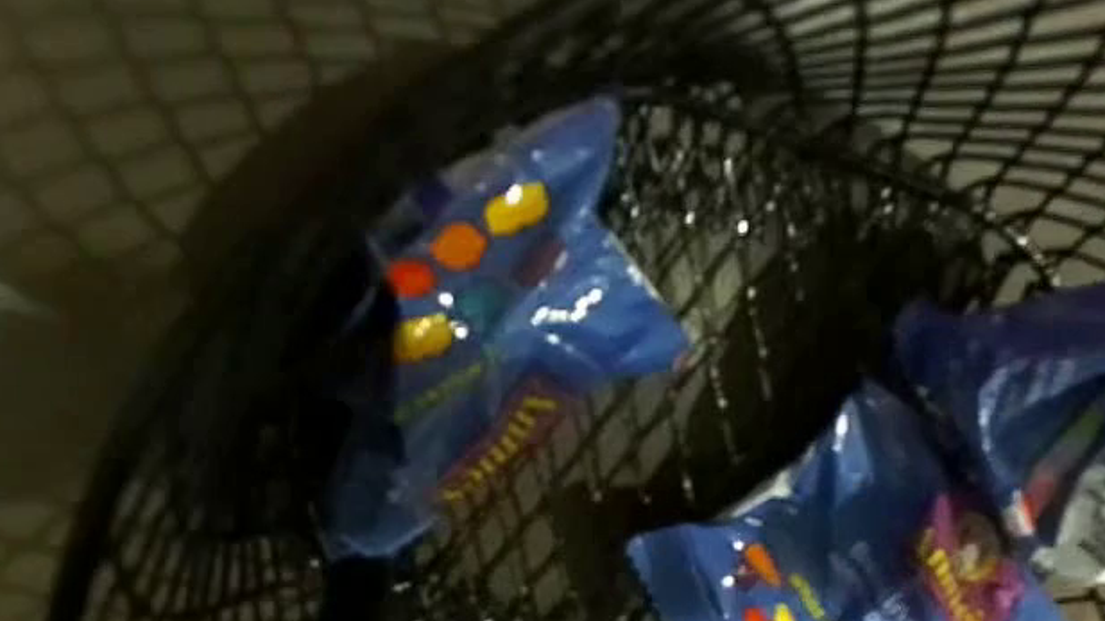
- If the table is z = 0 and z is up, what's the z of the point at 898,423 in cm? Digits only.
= 3.1
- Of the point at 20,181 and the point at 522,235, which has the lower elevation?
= point at 20,181
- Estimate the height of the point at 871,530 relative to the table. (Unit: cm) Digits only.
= 4.0
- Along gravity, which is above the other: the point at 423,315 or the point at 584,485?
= point at 423,315
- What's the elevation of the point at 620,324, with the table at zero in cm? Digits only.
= 1.6
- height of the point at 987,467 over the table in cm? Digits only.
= 4.8
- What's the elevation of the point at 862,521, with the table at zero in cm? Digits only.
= 3.8
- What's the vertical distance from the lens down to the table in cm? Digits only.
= 20.0
